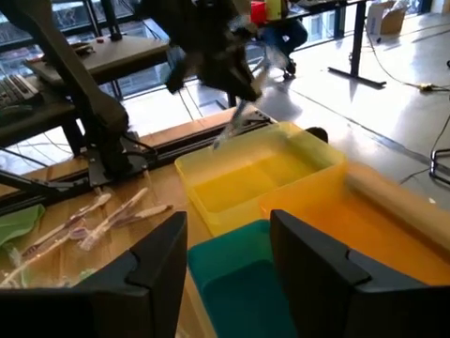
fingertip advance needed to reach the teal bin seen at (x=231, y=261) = 24.8cm
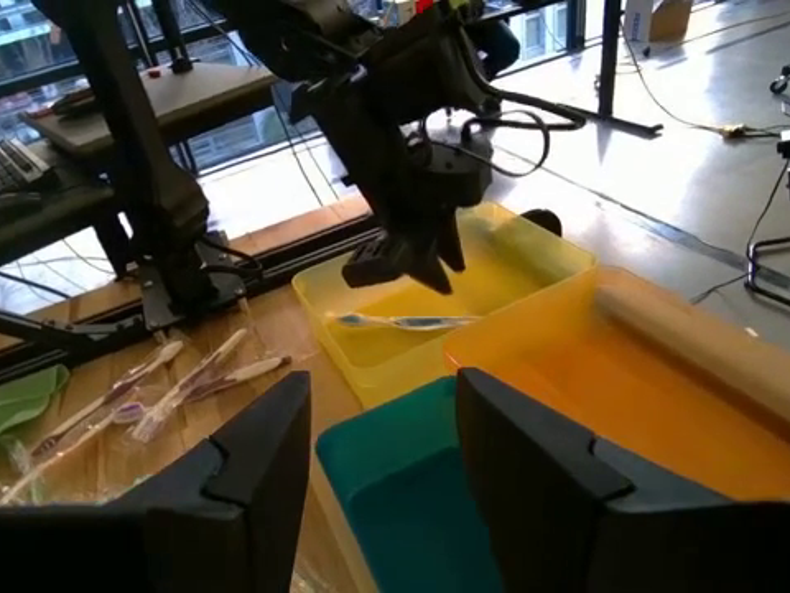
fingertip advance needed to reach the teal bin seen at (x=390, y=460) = 24.7cm
